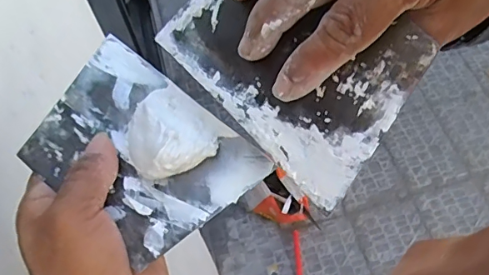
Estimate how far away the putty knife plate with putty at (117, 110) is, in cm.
27.7
